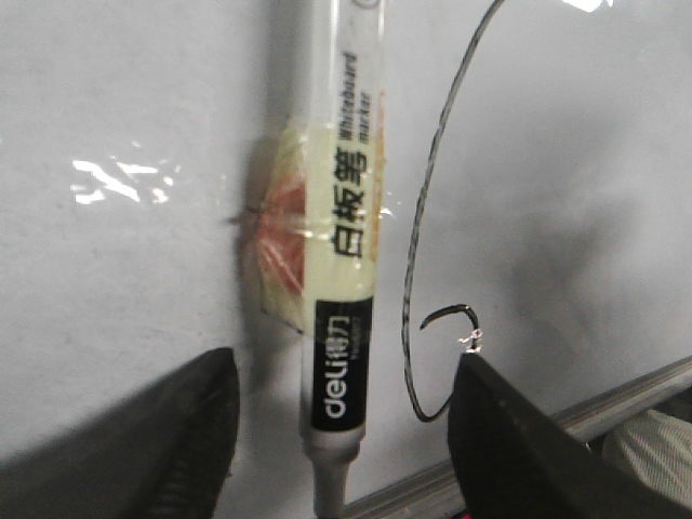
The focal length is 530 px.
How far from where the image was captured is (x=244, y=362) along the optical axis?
0.13 metres

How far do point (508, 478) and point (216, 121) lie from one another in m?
0.09

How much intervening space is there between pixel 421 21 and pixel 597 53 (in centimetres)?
8.9

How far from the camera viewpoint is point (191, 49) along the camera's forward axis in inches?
4.12

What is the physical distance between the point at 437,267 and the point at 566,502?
10.5 centimetres

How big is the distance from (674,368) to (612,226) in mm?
143

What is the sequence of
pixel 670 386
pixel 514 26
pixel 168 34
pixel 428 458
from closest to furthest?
1. pixel 168 34
2. pixel 514 26
3. pixel 428 458
4. pixel 670 386

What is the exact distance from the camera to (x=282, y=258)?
0.360 feet

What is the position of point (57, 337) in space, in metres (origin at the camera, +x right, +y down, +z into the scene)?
(-0.054, 0.019, 0.101)

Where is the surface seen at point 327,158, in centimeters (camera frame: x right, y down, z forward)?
(-0.4, -1.5, 9.8)

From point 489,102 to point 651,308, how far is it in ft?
0.60

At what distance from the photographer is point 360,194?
0.10m

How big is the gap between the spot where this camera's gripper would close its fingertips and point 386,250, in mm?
48

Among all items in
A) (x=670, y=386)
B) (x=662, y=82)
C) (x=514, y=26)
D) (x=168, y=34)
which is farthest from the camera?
(x=670, y=386)

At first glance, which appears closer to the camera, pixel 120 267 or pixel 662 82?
pixel 120 267

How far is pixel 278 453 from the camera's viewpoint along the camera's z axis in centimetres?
14.2

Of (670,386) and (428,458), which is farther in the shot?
(670,386)

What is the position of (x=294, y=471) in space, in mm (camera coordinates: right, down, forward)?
(-14, 64, 147)

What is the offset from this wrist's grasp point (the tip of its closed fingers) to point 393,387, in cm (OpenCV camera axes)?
(1.5, 1.4, 5.1)

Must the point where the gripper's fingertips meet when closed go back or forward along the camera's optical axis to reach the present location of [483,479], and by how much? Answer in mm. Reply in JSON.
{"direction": "back", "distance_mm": 23}

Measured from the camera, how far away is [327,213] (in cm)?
9.9

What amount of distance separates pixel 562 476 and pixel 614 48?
0.18 m

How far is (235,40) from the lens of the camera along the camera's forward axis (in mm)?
109

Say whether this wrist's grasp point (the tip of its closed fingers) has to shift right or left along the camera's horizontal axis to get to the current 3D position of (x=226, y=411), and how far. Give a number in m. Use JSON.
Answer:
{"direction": "left", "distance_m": 0.023}

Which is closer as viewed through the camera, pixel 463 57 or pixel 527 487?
pixel 527 487

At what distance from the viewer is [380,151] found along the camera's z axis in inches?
4.05

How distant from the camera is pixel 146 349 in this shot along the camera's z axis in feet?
0.37
